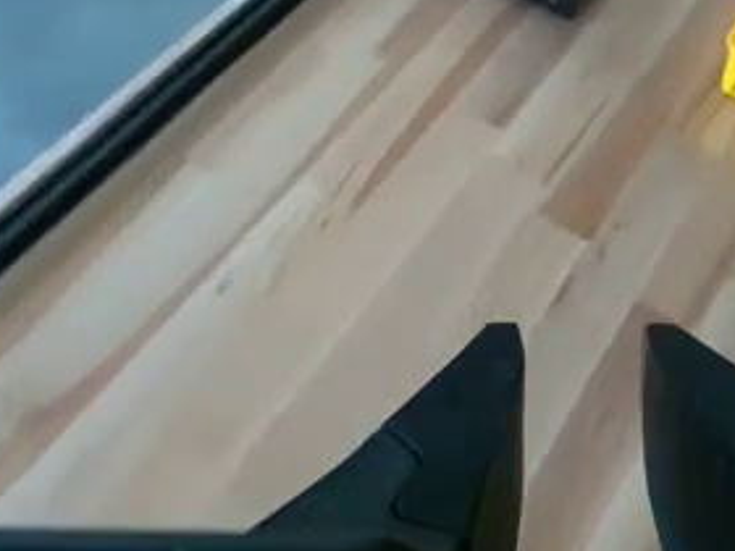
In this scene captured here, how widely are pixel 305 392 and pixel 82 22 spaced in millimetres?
1505

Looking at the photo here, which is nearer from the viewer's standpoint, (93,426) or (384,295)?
(93,426)

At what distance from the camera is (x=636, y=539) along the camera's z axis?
44.7cm

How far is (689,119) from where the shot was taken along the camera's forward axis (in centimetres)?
58.0

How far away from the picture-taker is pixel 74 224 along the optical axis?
54.7 centimetres

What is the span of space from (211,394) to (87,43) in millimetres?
1438

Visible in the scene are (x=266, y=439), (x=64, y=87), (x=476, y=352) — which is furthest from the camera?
(x=64, y=87)

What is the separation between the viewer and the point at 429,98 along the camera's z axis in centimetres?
59.1

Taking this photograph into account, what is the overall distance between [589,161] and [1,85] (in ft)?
4.709

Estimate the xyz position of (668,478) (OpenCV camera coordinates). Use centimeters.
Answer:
(3.1, 2.1, 8.7)

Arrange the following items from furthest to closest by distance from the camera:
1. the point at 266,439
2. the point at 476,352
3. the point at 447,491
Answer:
the point at 266,439 → the point at 476,352 → the point at 447,491

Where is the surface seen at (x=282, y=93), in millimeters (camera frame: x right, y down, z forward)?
(-57, -125, 594)

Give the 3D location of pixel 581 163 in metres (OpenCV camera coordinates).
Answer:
(0.146, -0.076, 0.564)

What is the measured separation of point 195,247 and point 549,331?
22.0 cm

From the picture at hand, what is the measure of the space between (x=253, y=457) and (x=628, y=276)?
0.811 feet

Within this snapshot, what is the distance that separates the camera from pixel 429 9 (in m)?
0.632

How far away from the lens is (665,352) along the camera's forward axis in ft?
0.316

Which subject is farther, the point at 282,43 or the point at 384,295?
the point at 282,43

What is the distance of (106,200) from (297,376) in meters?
0.169

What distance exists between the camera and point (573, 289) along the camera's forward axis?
0.519 m

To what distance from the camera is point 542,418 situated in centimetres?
48.0

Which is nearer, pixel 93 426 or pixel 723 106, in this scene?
pixel 93 426

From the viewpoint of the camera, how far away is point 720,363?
0.087 meters
